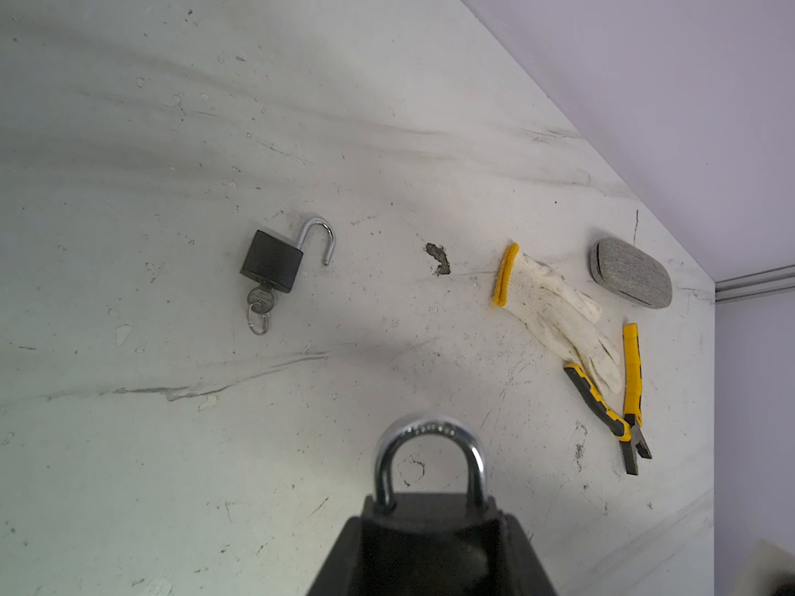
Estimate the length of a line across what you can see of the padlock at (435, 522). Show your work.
True span ≈ 3.0 cm
Edges: (363, 522), (498, 522)
Apparent span = 498 - 363 = 135 px
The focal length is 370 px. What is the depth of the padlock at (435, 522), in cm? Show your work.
Distance = focal length · true span / apparent span = 370 · 3.0 / 135 = 8.2 cm
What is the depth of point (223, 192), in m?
0.243
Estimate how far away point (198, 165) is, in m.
0.236
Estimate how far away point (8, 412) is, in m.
0.176
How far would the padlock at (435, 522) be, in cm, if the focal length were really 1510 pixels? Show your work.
Distance = focal length · true span / apparent span = 1510 · 3.0 / 135 = 33.6 cm
